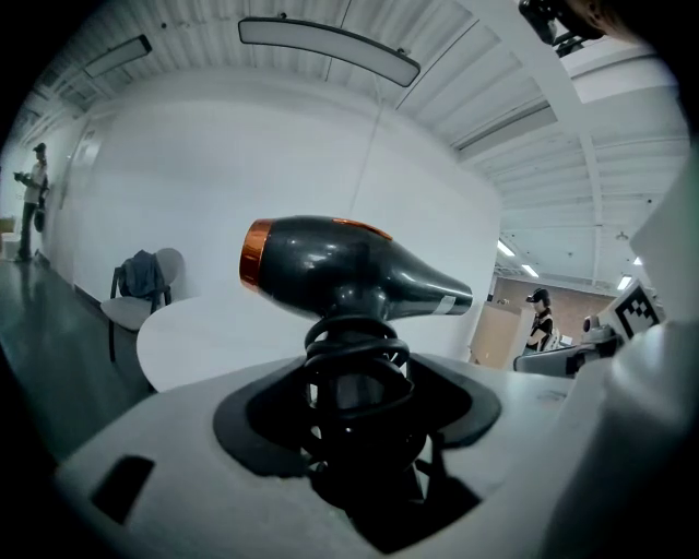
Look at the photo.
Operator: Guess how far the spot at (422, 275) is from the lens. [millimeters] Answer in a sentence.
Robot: Seen from the camera, the spot at (422, 275) lies at a depth of 126 mm.
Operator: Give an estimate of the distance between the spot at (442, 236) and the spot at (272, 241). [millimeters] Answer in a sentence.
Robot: The actual distance between the spot at (442, 236) and the spot at (272, 241) is close to 1682 mm.
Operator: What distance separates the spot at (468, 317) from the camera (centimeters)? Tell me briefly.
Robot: The spot at (468, 317) is at a depth of 170.6 cm.
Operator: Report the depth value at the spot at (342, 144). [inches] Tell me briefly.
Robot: The depth of the spot at (342, 144) is 42.6 in.
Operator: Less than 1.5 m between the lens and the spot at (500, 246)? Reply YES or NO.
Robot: NO.
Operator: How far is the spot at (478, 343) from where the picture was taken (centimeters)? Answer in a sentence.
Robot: The range from the camera to the spot at (478, 343) is 149.4 cm.
